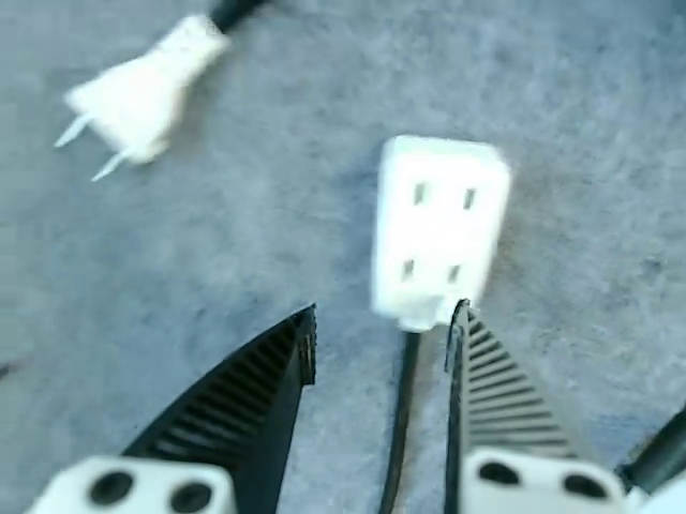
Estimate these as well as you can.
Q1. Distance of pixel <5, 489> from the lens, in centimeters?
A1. 21.5 cm.

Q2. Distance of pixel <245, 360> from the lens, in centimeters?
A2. 10.9 cm.

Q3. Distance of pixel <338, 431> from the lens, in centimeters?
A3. 18.4 cm.

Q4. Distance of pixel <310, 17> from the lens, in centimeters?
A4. 13.2 cm.

